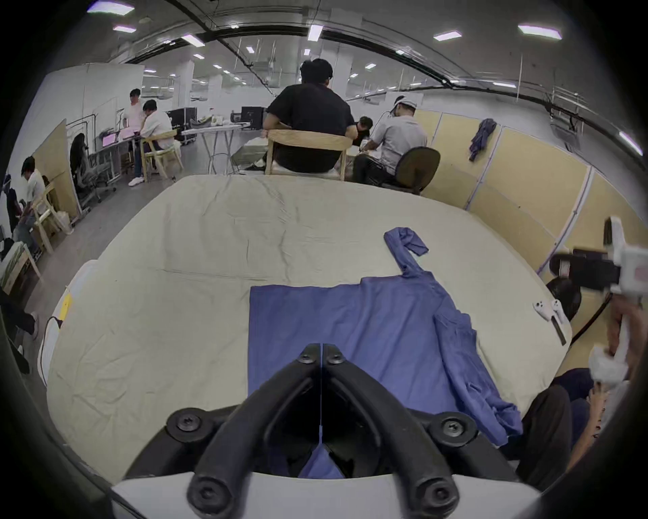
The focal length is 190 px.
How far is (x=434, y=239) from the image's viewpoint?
25.52 inches

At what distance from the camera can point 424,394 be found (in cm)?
24.0

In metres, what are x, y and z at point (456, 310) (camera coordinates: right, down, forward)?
(0.309, 0.117, 0.371)

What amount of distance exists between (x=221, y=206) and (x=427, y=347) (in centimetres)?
69.1

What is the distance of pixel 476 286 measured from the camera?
0.483 m

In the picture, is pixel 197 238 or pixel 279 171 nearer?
pixel 197 238

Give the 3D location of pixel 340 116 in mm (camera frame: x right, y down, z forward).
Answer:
(95, -859, 934)

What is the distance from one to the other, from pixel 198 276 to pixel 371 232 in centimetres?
49.6

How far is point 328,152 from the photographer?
106.5 cm

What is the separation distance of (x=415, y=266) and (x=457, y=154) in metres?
2.059

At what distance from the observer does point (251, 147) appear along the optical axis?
1.519 meters

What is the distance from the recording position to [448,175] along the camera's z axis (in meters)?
1.772

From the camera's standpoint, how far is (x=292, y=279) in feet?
1.285

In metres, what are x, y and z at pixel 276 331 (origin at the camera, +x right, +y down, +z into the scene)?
(-0.079, 0.117, 0.299)

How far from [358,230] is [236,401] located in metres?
0.532

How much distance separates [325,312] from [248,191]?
0.579m

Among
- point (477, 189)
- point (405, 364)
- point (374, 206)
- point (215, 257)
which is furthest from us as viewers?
point (477, 189)

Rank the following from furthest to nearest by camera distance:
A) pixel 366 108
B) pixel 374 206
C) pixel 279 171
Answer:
pixel 366 108
pixel 279 171
pixel 374 206

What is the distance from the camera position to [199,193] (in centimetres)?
62.5

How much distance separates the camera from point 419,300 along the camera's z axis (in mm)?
397

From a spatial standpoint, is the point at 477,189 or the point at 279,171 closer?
the point at 279,171

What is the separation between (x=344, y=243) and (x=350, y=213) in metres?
0.196

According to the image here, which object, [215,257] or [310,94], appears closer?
[215,257]
